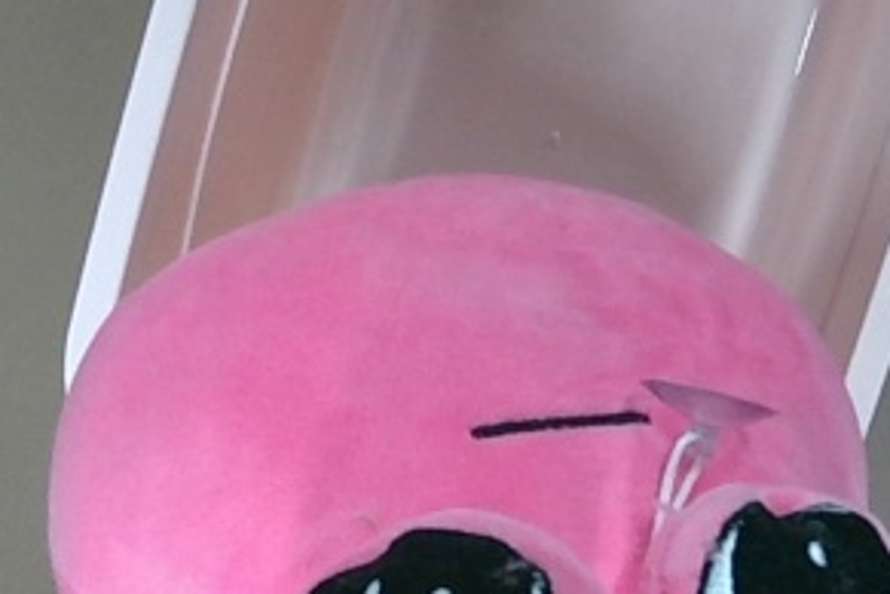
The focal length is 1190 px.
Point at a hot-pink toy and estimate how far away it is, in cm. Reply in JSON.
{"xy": [481, 457], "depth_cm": 19.3}
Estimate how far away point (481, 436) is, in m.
0.195
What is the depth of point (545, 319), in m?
0.207
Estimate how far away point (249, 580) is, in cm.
19.5
